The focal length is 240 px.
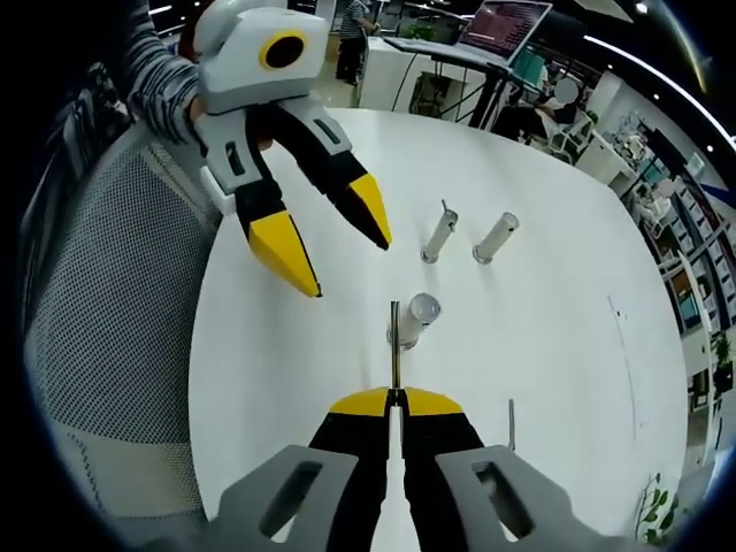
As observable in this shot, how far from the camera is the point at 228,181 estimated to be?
97 mm

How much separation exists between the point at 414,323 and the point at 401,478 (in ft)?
0.42

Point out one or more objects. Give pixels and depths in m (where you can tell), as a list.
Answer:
- table (552, 346): 0.221 m
- cotter pin (393, 338)

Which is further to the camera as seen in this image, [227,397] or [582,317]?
[582,317]

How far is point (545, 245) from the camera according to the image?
300 mm

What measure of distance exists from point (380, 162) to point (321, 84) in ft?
10.58

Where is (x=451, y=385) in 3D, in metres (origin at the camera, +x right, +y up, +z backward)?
(0.059, -0.089, -0.188)

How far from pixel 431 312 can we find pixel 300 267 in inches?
3.21

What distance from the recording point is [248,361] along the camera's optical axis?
0.17 meters

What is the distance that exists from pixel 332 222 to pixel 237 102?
165 mm

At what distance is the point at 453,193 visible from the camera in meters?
0.31

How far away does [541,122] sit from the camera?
4.916 ft

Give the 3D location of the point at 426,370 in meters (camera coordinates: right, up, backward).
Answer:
(0.036, -0.075, -0.191)

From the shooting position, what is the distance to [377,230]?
14.8 cm

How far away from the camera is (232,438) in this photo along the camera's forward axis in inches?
5.30

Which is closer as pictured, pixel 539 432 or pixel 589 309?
pixel 539 432

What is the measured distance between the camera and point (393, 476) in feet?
0.47

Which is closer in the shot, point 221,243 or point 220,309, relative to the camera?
point 220,309
